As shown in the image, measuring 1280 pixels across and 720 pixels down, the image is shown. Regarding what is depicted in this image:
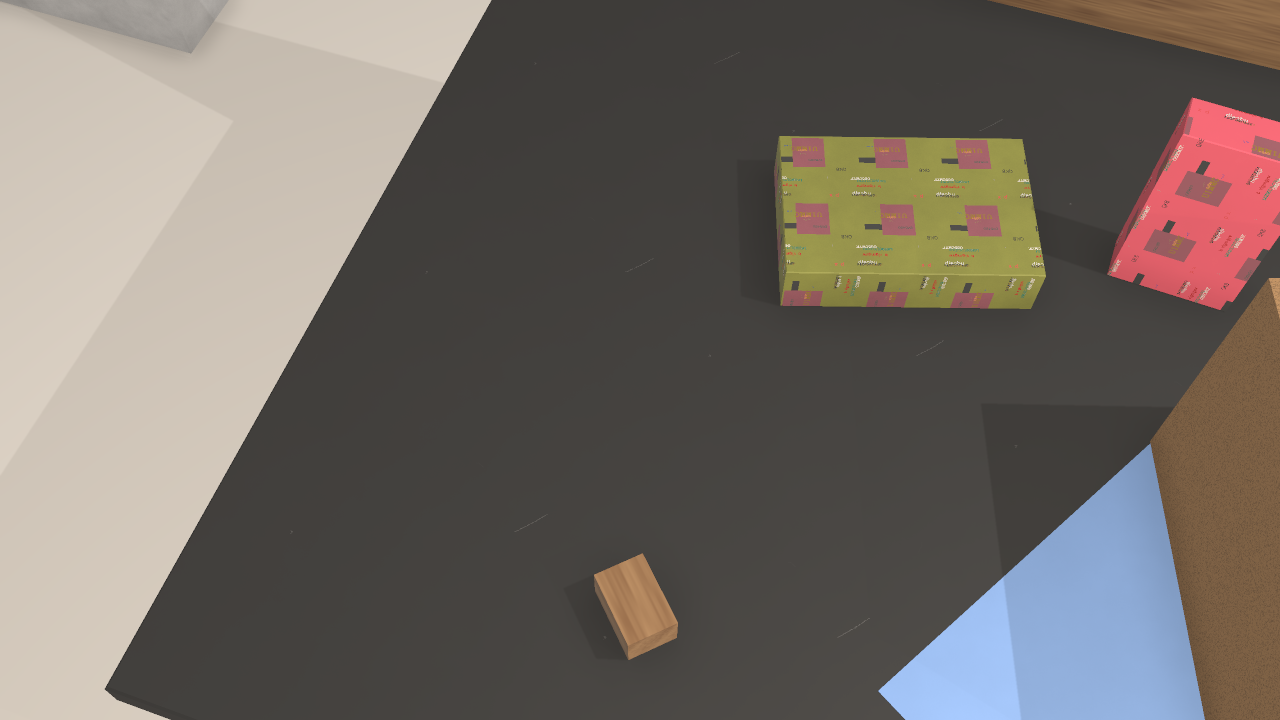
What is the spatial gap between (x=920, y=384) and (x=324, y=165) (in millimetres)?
1318

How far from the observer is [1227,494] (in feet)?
2.839

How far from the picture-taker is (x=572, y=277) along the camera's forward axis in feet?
3.540

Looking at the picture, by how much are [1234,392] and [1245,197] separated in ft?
0.581

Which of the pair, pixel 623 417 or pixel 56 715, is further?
pixel 56 715

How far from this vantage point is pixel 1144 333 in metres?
1.052

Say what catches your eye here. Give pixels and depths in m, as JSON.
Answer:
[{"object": "box", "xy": [906, 223], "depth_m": 1.048}]

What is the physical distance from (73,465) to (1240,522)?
1515 mm

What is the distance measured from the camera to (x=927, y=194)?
1063 mm

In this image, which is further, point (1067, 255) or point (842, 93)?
point (842, 93)

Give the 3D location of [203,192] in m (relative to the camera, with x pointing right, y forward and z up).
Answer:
(-0.681, 2.056, 0.261)

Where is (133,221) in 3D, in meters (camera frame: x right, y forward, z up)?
(-0.779, 2.027, 0.213)

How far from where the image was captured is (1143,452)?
0.997 metres

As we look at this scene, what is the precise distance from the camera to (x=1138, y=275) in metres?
1.066

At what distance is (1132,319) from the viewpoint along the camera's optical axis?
105.9 centimetres

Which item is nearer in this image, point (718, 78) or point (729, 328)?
point (729, 328)

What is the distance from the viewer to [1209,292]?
105.0cm

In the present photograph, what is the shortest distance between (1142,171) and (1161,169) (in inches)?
6.62
